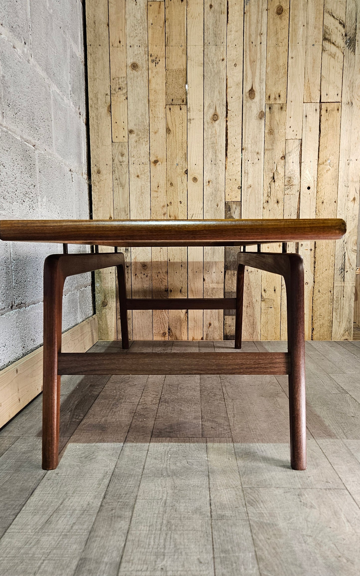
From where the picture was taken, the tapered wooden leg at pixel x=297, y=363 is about 0.785 m away.
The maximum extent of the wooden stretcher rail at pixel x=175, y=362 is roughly 0.427 m.
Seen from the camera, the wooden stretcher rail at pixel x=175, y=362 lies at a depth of 0.797 m.
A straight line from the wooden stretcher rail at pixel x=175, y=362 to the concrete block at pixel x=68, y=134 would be 0.930 m long.
